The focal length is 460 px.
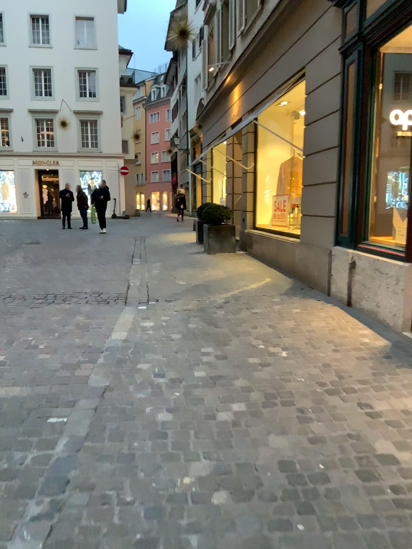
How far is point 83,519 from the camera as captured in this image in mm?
1746

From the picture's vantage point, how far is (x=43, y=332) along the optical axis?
158 inches

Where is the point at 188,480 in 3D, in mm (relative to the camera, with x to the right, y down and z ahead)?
(-71, 921, 1985)

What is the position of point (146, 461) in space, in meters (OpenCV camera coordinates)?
(-0.28, 0.90, 2.13)

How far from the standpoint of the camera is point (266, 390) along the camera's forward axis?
289cm

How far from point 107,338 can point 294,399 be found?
1.79m

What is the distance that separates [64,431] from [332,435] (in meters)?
1.40

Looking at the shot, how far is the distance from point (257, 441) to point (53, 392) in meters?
1.33

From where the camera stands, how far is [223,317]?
4.57 metres

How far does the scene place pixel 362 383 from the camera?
2959 mm

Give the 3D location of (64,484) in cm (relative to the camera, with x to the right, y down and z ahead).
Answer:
(-60, 93, 196)

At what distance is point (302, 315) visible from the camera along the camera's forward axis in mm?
4609

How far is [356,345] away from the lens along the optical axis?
12.1 feet

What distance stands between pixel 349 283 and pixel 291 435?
2828 mm

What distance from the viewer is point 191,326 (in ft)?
14.1

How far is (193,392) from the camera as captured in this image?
9.41 ft

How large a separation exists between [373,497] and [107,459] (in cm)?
118

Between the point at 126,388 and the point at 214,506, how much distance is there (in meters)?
1.24
